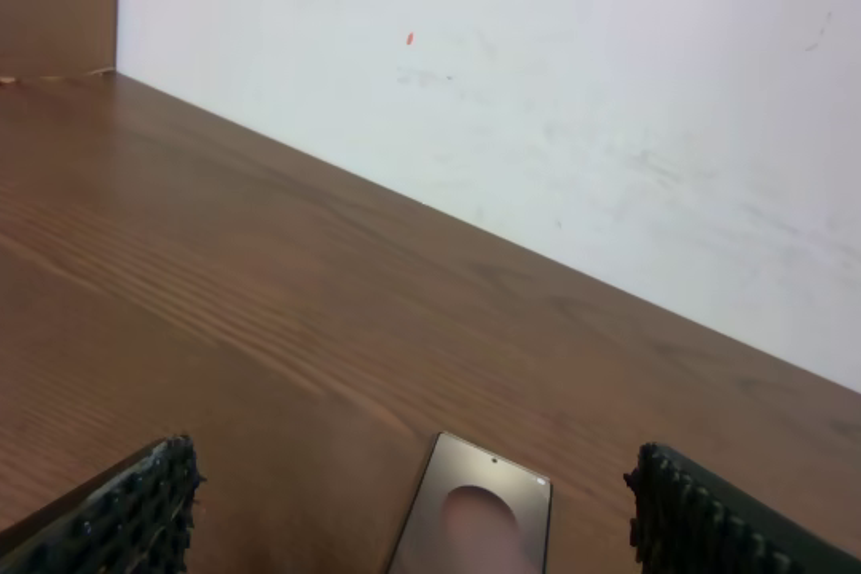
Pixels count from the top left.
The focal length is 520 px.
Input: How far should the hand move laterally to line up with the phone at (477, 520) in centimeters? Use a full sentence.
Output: Seen from the wrist camera, the phone at (477, 520) is offset from the fingertips by 2.9 cm to the right.
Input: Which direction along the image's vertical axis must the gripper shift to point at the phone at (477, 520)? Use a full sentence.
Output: For the fingers to point right at the phone at (477, 520), the wrist-cam view says move down.
